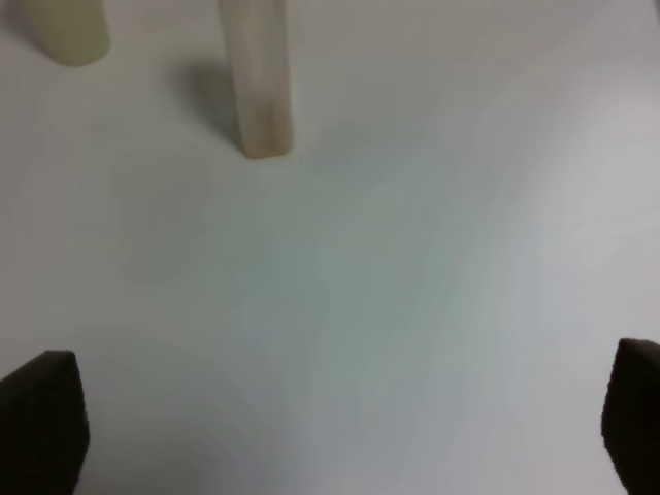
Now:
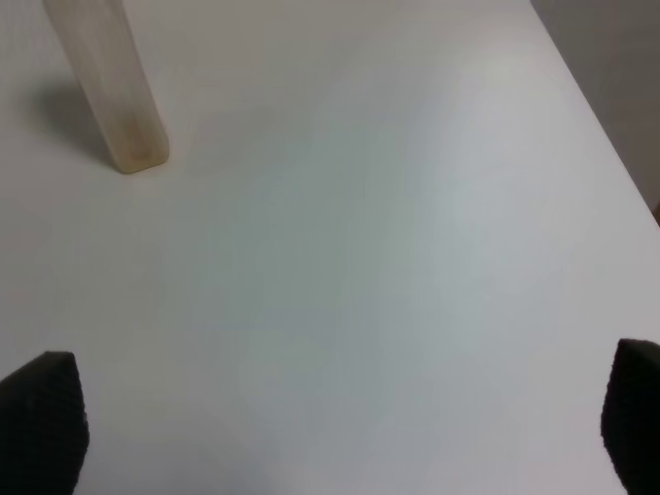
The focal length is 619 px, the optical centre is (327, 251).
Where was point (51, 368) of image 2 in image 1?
on the gripper
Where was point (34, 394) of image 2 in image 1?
on the gripper
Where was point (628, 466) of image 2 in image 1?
on the gripper
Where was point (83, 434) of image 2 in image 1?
on the gripper
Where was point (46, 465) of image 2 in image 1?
on the gripper
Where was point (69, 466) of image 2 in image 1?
on the gripper
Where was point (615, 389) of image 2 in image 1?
on the gripper
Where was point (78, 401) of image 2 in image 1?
on the gripper
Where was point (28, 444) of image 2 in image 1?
on the gripper
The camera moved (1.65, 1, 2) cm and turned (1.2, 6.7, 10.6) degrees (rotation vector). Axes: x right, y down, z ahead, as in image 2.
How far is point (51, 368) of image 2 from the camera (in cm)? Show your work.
In image 1: it moves with the camera, so can't triangulate
Depth ~ 10.7 cm
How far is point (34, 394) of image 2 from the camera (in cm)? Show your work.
In image 1: it moves with the camera, so can't triangulate
Depth ~ 9.9 cm
